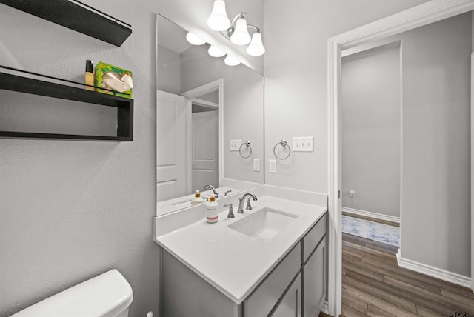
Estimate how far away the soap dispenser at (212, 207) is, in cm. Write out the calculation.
Edge pixels: (212, 195), (212, 223)
Actual size ≈ 17.5 cm
Apparent size = 223 - 195 = 28 px
Focal length ≈ 200 px
Depth = focal length * actual size / apparent size = 200 * 17.5 / 28 = 125.0 cm
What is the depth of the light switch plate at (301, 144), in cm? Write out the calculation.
Edge pixels: (292, 144), (313, 144)
Actual size ≈ 17.7 cm
Apparent size = 313 - 292 = 21 px
Depth = focal length * actual size / apparent size = 200 * 17.7 / 21 = 168.6 cm
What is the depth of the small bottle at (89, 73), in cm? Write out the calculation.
Edge pixels: (89, 59), (89, 90)
Actual size ≈ 11.8 cm
Apparent size = 90 - 59 = 31 px
Depth = focal length * actual size / apparent size = 200 * 11.8 / 31 = 76.1 cm
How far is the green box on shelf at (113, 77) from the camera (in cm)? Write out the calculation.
Edge pixels: (93, 80), (132, 80)
Actual size ≈ 15.6 cm
Apparent size = 132 - 93 = 39 px
Depth = focal length * actual size / apparent size = 200 * 15.6 / 39 = 80.0 cm
